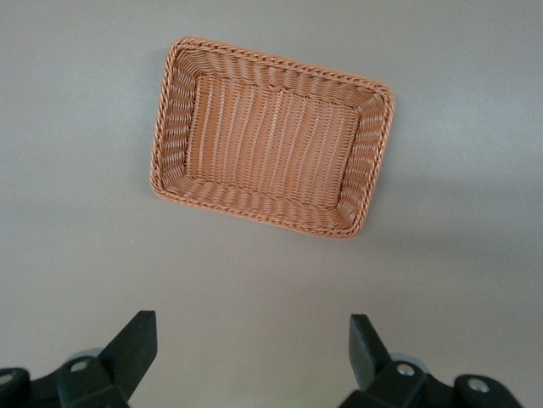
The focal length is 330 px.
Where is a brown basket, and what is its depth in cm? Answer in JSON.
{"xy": [270, 139], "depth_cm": 55.5}
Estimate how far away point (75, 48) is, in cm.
53.4
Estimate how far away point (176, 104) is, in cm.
51.3
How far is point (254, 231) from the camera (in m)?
0.591
